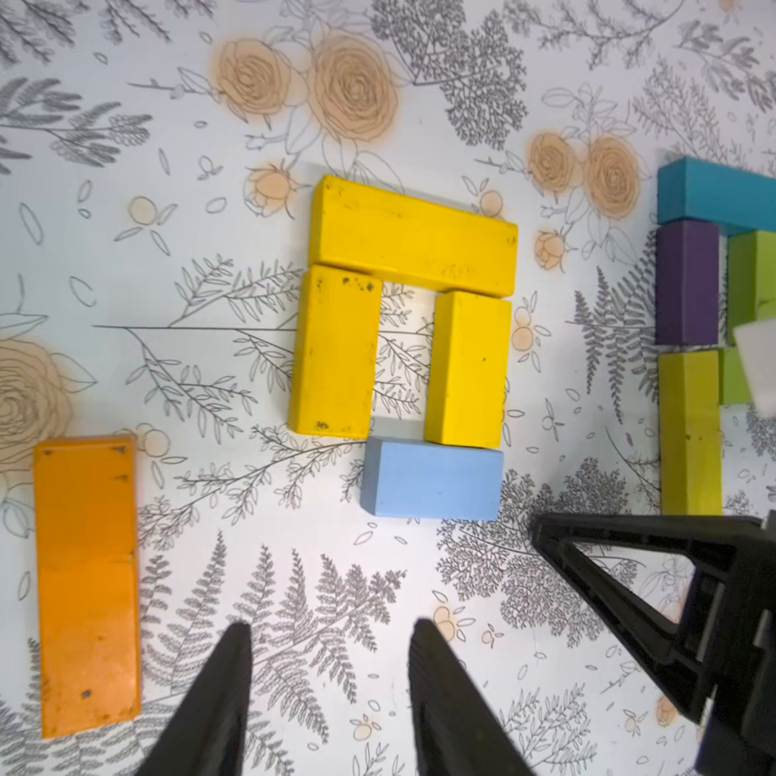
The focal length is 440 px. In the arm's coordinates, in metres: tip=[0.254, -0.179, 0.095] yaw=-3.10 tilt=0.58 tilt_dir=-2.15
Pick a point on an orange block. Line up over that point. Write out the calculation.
Orange block: pixel (83, 468)
Spot straight below the gripper: (248, 530)
Gap right in the image ≈ -0.055 m
Gap up in the image ≈ 0.027 m
Image right, in the arm's axes = (cos(yaw), sin(yaw)) = (cos(-3.10), sin(-3.10)) = (-0.999, -0.042)
Image up, in the arm's axes = (-sin(yaw), cos(yaw)) = (0.042, -0.999)
Move = gap right × image right + gap up × image up = -0.055 × (-0.999, -0.042) + 0.027 × (0.042, -0.999) = (0.056, -0.025) m
Target = tip + move = (0.254, -0.179) + (0.056, -0.025) = (0.310, -0.204) m
Length of the move = √(0.056² + (-0.025)²) = 0.061 m
Already lined up (within 0.02 m)? 0.061 ≥ 0.02, so no
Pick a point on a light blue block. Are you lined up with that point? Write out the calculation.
Light blue block: pixel (420, 479)
Spot straight below the gripper: (248, 530)
Gap right in the image ≈ 0.067 m
Gap up in the image ≈ 0.017 m
Image right, in the arm's axes = (cos(yaw), sin(yaw)) = (cos(-3.10), sin(-3.10)) = (-0.999, -0.042)
Image up, in the arm's axes = (-sin(yaw), cos(yaw)) = (0.042, -0.999)
Move = gap right × image right + gap up × image up = 0.067 × (-0.999, -0.042) + 0.017 × (0.042, -0.999) = (-0.066, -0.020) m
Target = tip + move = (0.254, -0.179) + (-0.066, -0.020) = (0.188, -0.199) m
Length of the move = √((-0.066)² + (-0.020)²) = 0.069 m
Lined up (within 0.02 m)? 0.069 ≥ 0.02, so no
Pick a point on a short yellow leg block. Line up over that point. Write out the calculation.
Short yellow leg block: pixel (337, 329)
Spot straight below the gripper: (248, 530)
Gap right in the image ≈ 0.031 m
Gap up in the image ≈ 0.072 m
Image right, in the arm's axes = (cos(yaw), sin(yaw)) = (cos(-3.10), sin(-3.10)) = (-0.999, -0.042)
Image up, in the arm's axes = (-sin(yaw), cos(yaw)) = (0.042, -0.999)
Move = gap right × image right + gap up × image up = 0.031 × (-0.999, -0.042) + 0.072 × (0.042, -0.999) = (-0.028, -0.073) m
Target = tip + move = (0.254, -0.179) + (-0.028, -0.073) = (0.226, -0.252) m
Length of the move = √((-0.028)² + (-0.073)²) = 0.078 m
Already lined up (within 0.02 m)? 0.078 ≥ 0.02, so no
